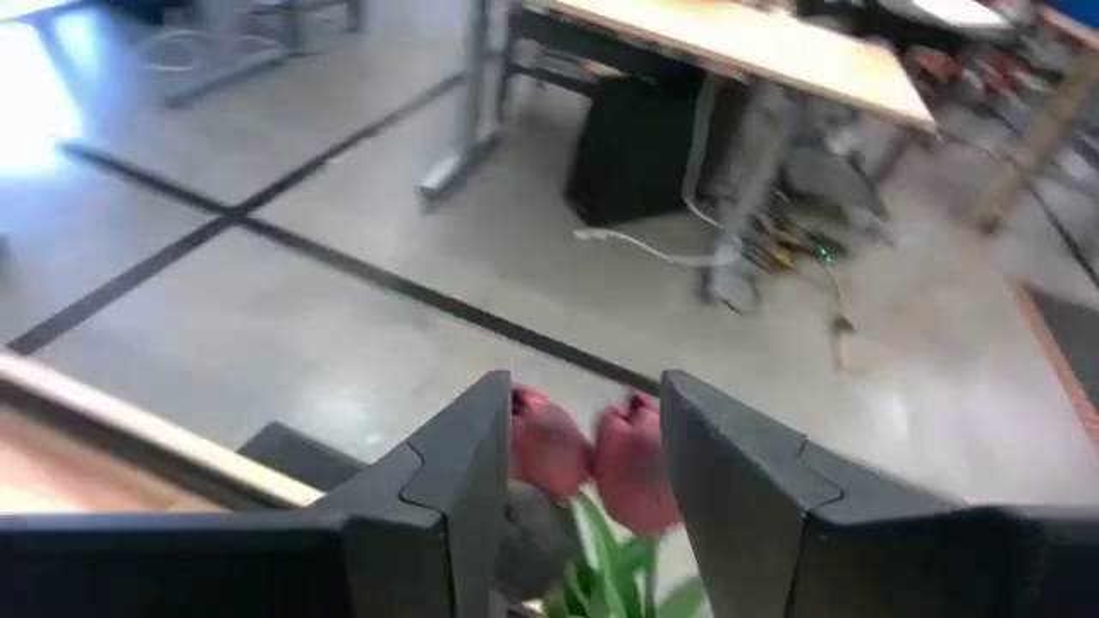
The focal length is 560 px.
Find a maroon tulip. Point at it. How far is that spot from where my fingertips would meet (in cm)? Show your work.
Where the fingertips would meet: pixel (600, 398), depth ≈ 10.9 cm
Maroon tulip: pixel (552, 447), depth ≈ 18.0 cm
Ahead = object depth - fingertip depth = 18.0 - 10.9 = 7.1 cm
Right of the fingertips ≈ -0.9 cm
Down from the fingertips ≈ 2.8 cm
Distance = √(ahead² + right² + down²) = √(7.1² + (-0.9)² + 2.8²) = 7.7 cm
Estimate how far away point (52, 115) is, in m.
2.162
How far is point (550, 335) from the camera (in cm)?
183.0
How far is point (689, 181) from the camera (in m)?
2.428
